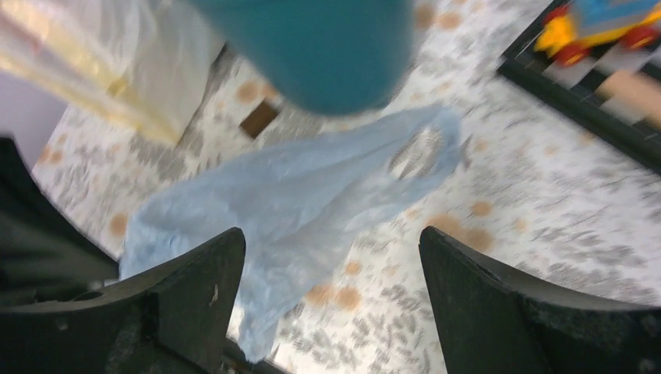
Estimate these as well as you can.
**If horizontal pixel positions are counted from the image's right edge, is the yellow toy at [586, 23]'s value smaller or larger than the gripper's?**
smaller

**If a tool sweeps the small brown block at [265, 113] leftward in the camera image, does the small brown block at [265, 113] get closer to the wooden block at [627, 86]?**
no

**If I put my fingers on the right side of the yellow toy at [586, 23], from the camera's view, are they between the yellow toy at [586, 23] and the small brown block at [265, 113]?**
no

